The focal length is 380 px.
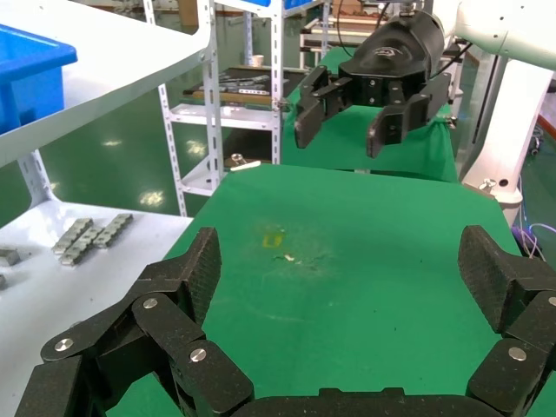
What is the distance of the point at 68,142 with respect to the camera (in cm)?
263.9

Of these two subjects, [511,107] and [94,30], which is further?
[511,107]

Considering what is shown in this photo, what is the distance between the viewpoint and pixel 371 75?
1.061ft

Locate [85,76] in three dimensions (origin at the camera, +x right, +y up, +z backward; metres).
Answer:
(-0.233, 0.161, -0.482)

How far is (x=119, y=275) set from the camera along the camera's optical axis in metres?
0.703

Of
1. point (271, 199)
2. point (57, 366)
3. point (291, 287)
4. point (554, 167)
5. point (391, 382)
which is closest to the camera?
point (57, 366)

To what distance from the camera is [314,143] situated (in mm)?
1263

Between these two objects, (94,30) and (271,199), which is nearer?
(94,30)

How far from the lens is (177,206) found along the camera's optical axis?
2043 millimetres

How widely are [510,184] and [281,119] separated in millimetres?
993

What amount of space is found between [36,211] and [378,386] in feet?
2.592

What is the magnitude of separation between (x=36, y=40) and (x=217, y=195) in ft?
1.315

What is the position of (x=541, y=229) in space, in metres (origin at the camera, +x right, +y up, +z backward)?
(1.414, -0.114, -1.896)

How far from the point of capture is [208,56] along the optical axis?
63.0cm

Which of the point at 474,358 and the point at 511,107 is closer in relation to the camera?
the point at 474,358

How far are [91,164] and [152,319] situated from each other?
100.62 inches

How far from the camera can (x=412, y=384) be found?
41.8cm

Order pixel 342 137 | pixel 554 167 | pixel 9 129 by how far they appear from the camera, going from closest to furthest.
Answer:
pixel 9 129 → pixel 342 137 → pixel 554 167

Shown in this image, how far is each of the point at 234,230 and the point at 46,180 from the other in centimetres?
50.1

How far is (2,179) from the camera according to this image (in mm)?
2276

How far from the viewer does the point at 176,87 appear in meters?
3.342

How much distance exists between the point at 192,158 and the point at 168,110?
1.092m

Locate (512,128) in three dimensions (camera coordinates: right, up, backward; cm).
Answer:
(91.8, 31.5, -139.7)
